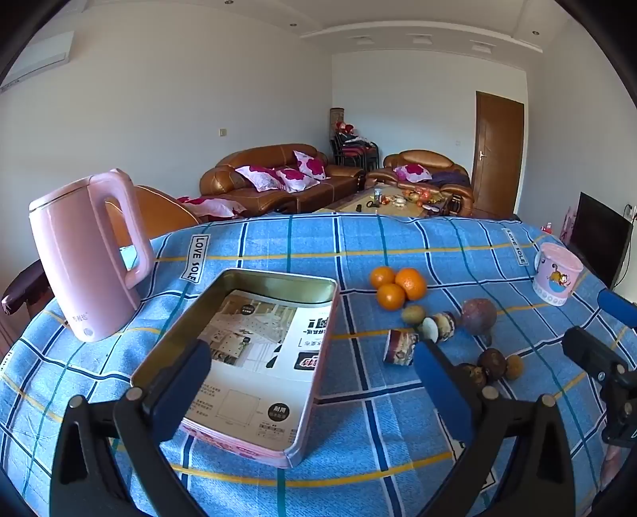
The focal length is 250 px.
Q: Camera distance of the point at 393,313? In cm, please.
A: That's 29.2 centimeters.
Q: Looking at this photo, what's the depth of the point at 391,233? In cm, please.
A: Close to 39.6 centimeters.
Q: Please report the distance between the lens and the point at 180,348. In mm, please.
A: I'd estimate 224 millimeters.
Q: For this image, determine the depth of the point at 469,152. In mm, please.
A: Depth: 3012 millimeters.
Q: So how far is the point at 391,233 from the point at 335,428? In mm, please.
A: Estimated: 320 millimeters.
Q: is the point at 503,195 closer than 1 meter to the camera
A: No
